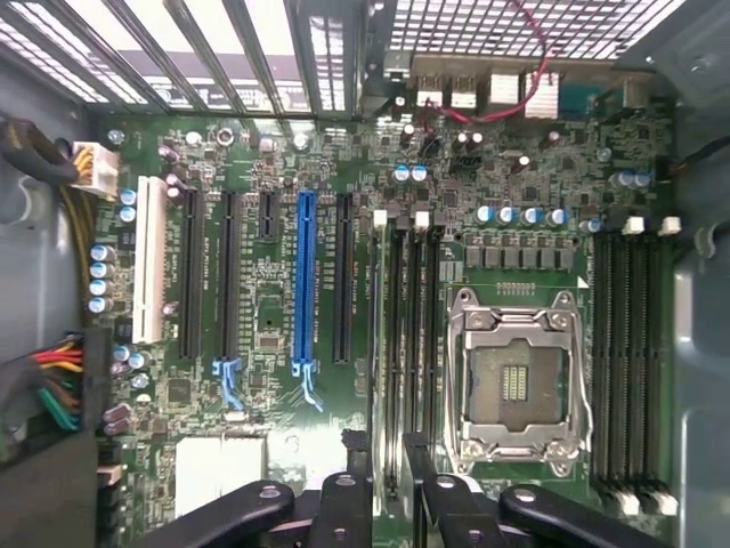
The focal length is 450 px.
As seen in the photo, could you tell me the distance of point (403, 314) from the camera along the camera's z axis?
247 mm

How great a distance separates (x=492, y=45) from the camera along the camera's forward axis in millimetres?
208

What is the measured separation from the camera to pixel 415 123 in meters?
0.251

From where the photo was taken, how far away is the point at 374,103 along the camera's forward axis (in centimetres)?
25.0

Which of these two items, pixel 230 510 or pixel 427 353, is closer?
pixel 230 510

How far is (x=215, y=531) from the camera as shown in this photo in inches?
3.32

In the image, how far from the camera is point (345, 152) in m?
0.250

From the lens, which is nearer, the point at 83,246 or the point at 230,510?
the point at 230,510

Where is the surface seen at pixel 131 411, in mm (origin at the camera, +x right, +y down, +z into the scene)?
(-126, 72, 243)

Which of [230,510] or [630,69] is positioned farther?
[630,69]

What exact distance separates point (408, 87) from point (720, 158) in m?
0.162

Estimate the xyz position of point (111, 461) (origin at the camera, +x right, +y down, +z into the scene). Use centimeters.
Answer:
(-13.5, 9.7, 23.7)

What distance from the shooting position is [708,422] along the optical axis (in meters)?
0.230

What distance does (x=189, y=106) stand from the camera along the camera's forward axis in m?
0.238

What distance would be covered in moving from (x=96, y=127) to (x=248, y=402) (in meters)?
0.173

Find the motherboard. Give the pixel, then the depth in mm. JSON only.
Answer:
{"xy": [274, 331], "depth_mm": 246}

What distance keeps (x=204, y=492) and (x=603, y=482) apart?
0.216 meters

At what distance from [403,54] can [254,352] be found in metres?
0.171
